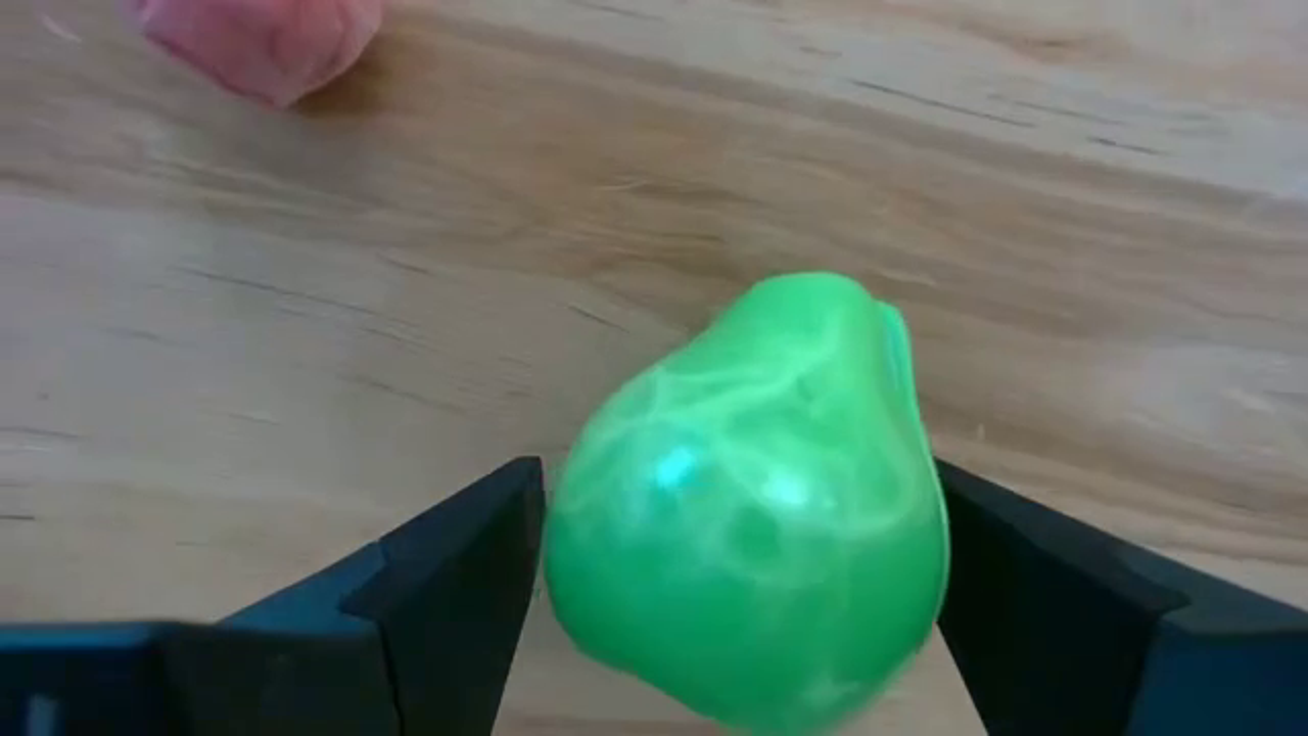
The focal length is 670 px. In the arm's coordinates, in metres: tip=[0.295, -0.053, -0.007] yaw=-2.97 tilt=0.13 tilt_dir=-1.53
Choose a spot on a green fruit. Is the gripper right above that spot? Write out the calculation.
Green fruit: pixel (757, 514)
Where the gripper would land: (728, 486)
Offset right in the picture ≈ -0.001 m
Offset up in the picture ≈ 0.012 m (measured in the arm's xy plane; from this camera angle, the point appears below the landing spot)
Picture right, in the arm's axes = (cos(yaw), sin(yaw)) = (cos(-2.97), sin(-2.97)) = (-0.985, -0.171)
Picture up, in the arm's axes = (-sin(yaw), cos(yaw)) = (0.171, -0.985)
Move = offset right · picture right + offset up · picture up = -0.001 · (-0.985, -0.171) + 0.012 · (0.171, -0.985) = (0.003, -0.012) m
Goal = tip + move = (0.295, -0.053) + (0.003, -0.012) = (0.298, -0.065) m
Length of the move = √(0.003² + (-0.012)²) = 0.012 m
Lined up (within 0.02 m)? 0.012 < 0.02, so yes
